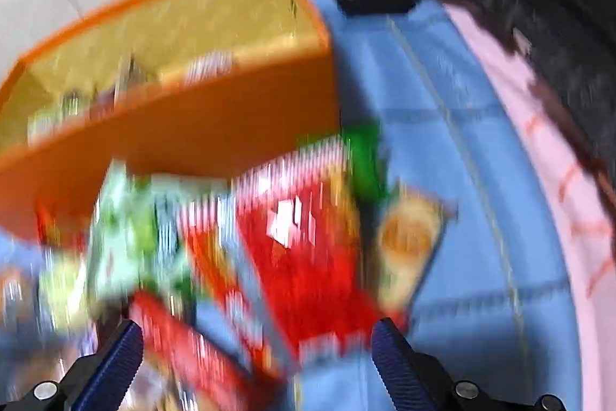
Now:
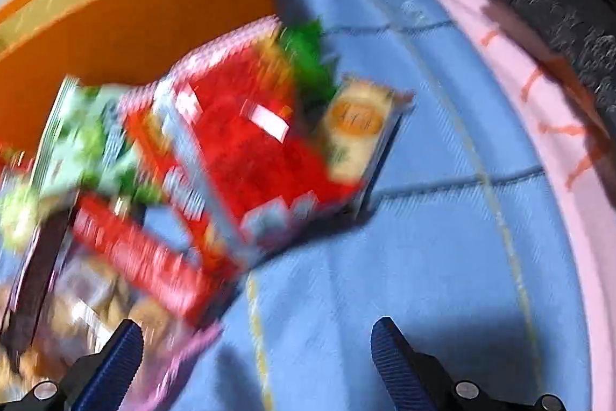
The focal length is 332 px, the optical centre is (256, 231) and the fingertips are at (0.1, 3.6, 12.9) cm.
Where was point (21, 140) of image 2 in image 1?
[65, 208]
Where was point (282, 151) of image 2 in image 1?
[338, 286]
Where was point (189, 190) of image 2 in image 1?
[249, 317]
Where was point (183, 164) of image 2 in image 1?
[244, 292]
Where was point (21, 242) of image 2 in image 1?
[75, 328]
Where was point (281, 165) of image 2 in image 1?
[337, 301]
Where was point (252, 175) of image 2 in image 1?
[309, 307]
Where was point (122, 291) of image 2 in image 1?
[178, 387]
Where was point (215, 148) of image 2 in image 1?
[276, 280]
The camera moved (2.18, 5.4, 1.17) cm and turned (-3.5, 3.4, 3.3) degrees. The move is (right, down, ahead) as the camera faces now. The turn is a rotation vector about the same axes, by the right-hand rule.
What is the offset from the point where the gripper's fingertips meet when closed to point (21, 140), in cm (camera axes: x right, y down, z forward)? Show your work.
Match in image 1: (65, 208)
Lens distortion: too large to triangulate
Depth by eye ≈ 22.1 cm
Right of the camera ≈ -19.9 cm
Down from the camera ≈ -7.7 cm
Offset = (right, down, depth) − fingertips = (-19.9, -7.7, 22.1) − (0.1, 3.6, 12.9) = (-20.0, -11.3, 9.2) cm
Is that point where the fingertips would close? no
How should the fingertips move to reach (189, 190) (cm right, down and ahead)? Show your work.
Match in image 1: (249, 317)
Lens distortion: small
Corrected for the turn = (249, 317) rotated by (3.5, -3.4, -3.3) degrees = (234, 297)
Parallax in y = 297 − 190 = 107 px
Pixels from centre = 297 − 231 = 66 px
Depth = (focal length × move down − pixels from centre × move ahead) / parallax = (332 × 5.4 − 66 × 1.17) / 107 = (1792.8 − 77.22) / 107 = 1715.58 / 107 = 16.0 cm
Right of the camera = (x − centre x) × depth / focal length = (189 − 256) × 16.0 / 332 = -3.2 cm
Down from the camera = (y − centre y) × depth / focal length = (190 − 231) × 16.0 / 332 = -2.0 cm
Offset = (right, down, depth) − fingertips = (-3.2, -2.0, 16.0) − (0.1, 3.6, 12.9) = (-3.3, -5.6, 3.1) cm
Is that point where the fingertips would close? no
